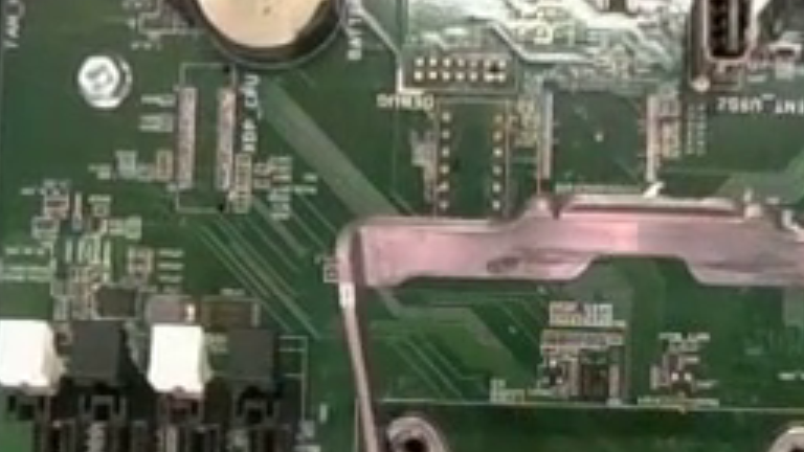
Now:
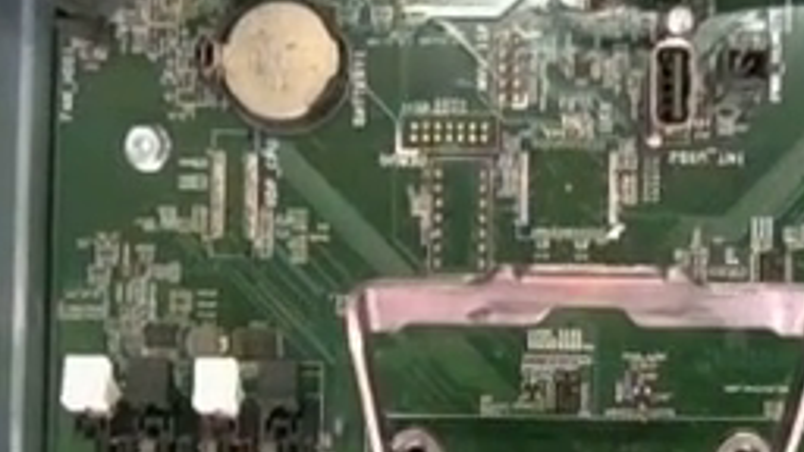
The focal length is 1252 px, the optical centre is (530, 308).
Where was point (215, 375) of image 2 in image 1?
[176, 345]
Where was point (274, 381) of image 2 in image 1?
[247, 355]
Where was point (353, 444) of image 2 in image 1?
[339, 433]
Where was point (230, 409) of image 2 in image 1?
[194, 387]
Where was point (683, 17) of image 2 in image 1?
out of view
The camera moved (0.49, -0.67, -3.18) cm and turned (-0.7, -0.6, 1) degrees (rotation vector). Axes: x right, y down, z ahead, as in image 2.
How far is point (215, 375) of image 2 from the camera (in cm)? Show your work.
In image 1: (176, 345)
Lens distortion: small
Without the rotation = (176, 345) rotated by (0.7, 0.6, -1) degrees = (191, 336)
Disparity in y = 336 - 375 = -39 px
Pixels from centre = 336 - 308 = 28 px
Depth = (focal length * move down - pixels from centre * move ahead) / disparity = (1252 * (-0.67) - 28 * (-3.18)) / (-39) = (-838.84 - (-89.04)) / (-39) = -749.8 / (-39) = 19.2 cm
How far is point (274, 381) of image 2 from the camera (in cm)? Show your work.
In image 1: (247, 355)
Lens distortion: small
Without the rotation = (247, 355) rotated by (0.7, 0.6, -1) degrees = (262, 344)
Disparity in y = 344 - 381 = -37 px
Pixels from centre = 344 - 308 = 36 px
Depth = (focal length * move down - pixels from centre * move ahead) / disparity = (1252 * (-0.67) - 36 * (-3.18)) / (-37) = (-838.84 - (-114.48)) / (-37) = -724.36 / (-37) = 19.6 cm
